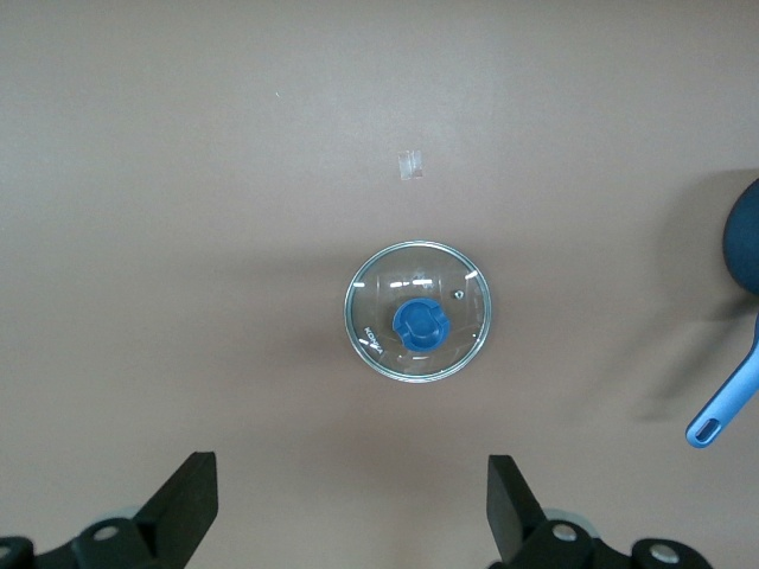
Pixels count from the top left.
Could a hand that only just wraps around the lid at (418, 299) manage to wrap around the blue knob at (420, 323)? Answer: yes
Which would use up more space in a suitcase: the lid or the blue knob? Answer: the lid
